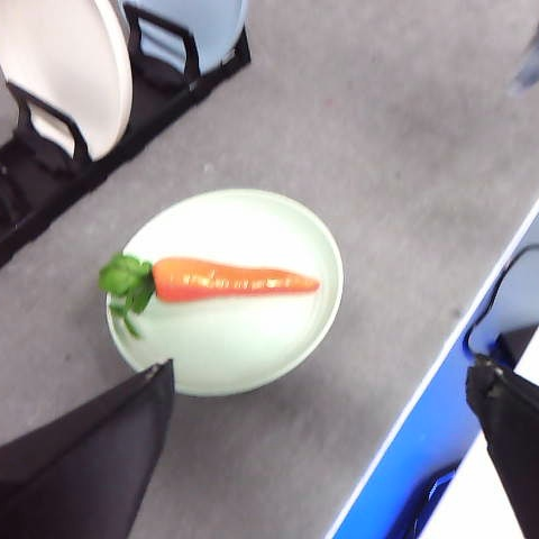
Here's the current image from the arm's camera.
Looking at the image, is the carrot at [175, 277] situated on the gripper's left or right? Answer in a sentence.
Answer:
The lateral correction needed for the carrot at [175, 277] is to the left.
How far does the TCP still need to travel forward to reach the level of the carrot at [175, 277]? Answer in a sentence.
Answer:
The axial distance from the jaws to the carrot at [175, 277] is 278 millimeters.
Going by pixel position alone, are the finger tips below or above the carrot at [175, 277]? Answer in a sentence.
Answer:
In the image, the finger tips are below the carrot at [175, 277].
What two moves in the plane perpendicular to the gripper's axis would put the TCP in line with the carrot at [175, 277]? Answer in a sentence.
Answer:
The sideways and vertical offset from the gripper's axis to the carrot at [175, 277] is 122 millimeters to the left and 82 millimeters down.
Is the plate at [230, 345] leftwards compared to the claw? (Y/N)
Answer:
Y
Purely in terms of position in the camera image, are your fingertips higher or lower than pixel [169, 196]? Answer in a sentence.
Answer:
The fingertips are lower in the camera image.
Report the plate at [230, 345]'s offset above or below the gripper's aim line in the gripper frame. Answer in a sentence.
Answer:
The TCP, moving up or down in gripper coordinates to center on the plate at [230, 345], needs to go 134 millimeters down.
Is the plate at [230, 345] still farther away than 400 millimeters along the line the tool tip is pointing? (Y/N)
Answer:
N
